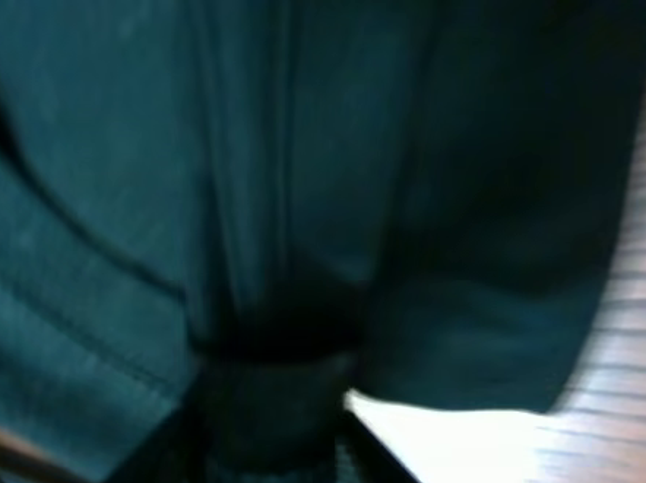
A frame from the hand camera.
Q: Move the end effector until it points at the black cloth @ x=120, y=181 — how far in each direction, sideways and vertical? Roughly is fine.
A: 4 cm to the left and 3 cm up, roughly.
Q: How far is the black cloth @ x=120, y=181 in front of your fingers, counting only the gripper's forward direction? Roughly is fine.
A: Close to 7 cm.
